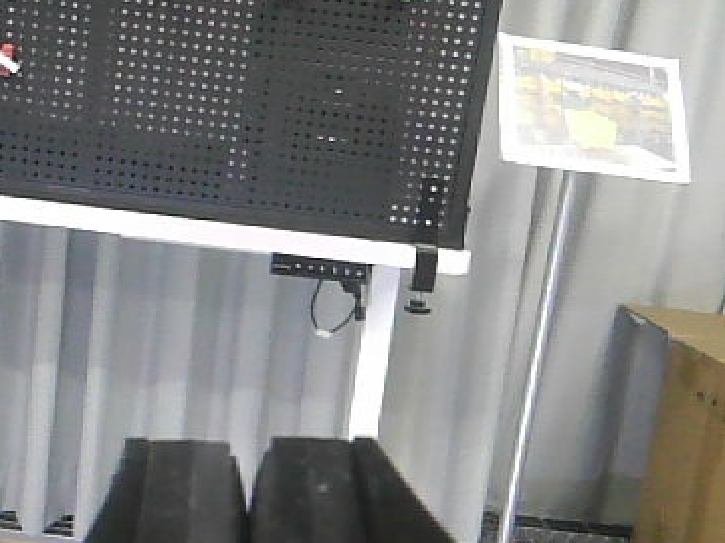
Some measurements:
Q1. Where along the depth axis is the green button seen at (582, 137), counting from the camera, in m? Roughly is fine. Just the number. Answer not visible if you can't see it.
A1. not visible

Q2. Next, the distance between the spot at (388, 221) and the white table seen at (71, 212). (Unit: m) Roughly is fine. Just the number. Answer not visible if you can't see it.
A2. 0.4

Q3. Locate a black pegboard with one point. Answer not visible if you can't see it.
A3. (112, 59)

